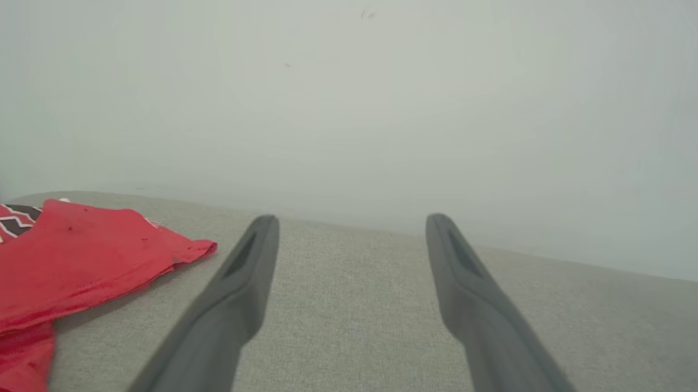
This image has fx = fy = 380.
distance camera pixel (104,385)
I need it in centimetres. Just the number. 24.4
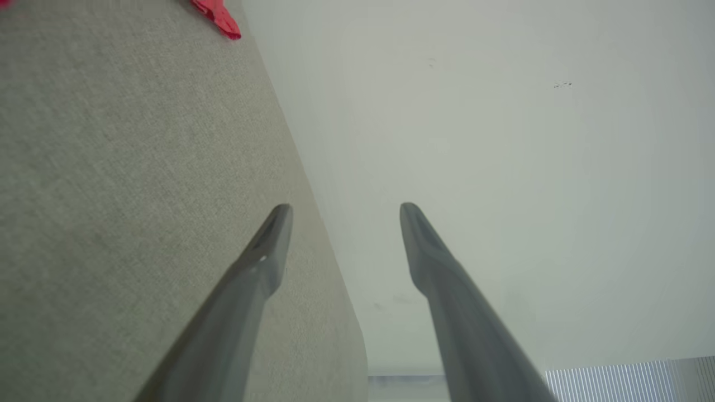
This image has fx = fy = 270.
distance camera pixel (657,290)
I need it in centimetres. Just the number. 80.4
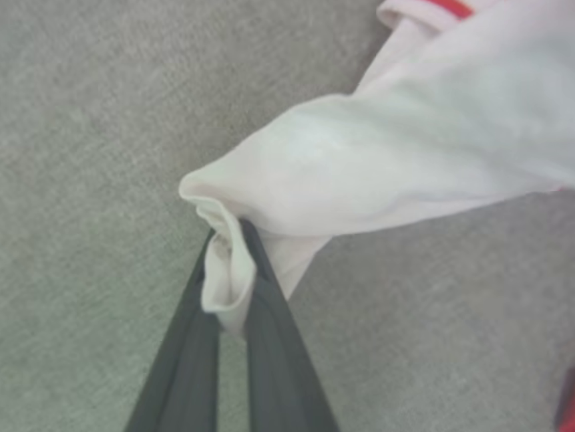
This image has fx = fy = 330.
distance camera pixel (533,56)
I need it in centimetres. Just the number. 9.5
